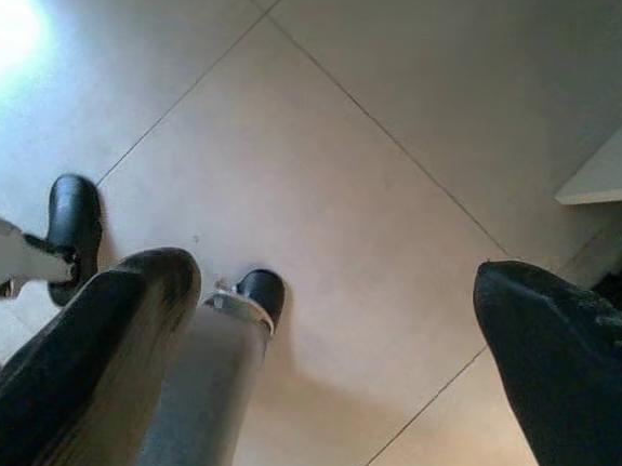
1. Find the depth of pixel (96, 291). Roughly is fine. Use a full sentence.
Relative to the camera, pixel (96, 291) sits at a depth of 7 cm.
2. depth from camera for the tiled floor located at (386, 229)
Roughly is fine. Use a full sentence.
The tiled floor located at (386, 229) has a depth from the camera of 63 cm.
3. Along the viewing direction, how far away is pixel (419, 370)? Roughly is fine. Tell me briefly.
Pixel (419, 370) is at a depth of 64 cm.
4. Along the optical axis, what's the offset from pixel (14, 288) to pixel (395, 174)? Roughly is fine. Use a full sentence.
Along the depth axis, pixel (395, 174) lies beyond pixel (14, 288) by 16 cm.
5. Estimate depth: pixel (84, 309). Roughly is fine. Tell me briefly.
Pixel (84, 309) appears at a camera distance of 7 cm.
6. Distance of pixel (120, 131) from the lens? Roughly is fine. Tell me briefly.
Pixel (120, 131) lies at roughly 62 cm from the camera.
